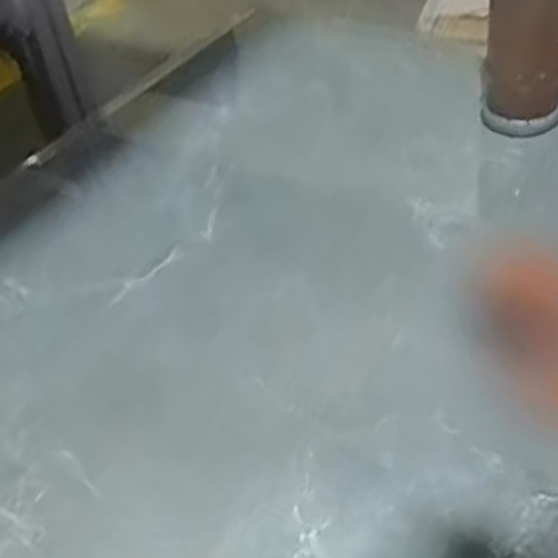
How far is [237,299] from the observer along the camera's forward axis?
0.77 meters

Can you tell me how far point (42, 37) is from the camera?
1193mm

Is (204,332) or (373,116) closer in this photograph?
(204,332)

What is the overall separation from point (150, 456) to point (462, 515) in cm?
23.3

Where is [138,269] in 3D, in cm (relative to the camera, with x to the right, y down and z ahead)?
(-13.0, -0.9, 79.8)

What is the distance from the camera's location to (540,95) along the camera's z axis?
2.930 feet

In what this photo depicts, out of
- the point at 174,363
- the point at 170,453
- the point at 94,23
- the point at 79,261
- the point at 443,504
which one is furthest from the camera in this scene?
the point at 94,23

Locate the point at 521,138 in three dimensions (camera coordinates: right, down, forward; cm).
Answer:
(25.3, -14.5, 87.6)

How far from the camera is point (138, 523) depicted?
585mm

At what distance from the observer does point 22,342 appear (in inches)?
29.13

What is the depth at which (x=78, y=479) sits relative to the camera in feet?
2.04

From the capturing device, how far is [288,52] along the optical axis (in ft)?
3.77

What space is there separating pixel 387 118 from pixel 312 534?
1.702 feet

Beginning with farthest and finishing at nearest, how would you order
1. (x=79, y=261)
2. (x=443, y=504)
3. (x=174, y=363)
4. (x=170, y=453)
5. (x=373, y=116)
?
(x=373, y=116) > (x=79, y=261) > (x=174, y=363) > (x=170, y=453) > (x=443, y=504)

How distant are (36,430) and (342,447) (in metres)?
0.24

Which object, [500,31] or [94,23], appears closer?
[500,31]

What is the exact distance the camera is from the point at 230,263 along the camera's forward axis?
81.8cm

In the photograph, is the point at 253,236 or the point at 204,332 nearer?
the point at 204,332

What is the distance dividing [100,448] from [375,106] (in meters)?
0.51

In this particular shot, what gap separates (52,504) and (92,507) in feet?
0.10

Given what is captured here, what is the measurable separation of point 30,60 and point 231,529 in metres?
0.85

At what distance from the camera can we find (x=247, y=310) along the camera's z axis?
2.489 feet

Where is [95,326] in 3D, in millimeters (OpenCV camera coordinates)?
(-159, 42, 742)
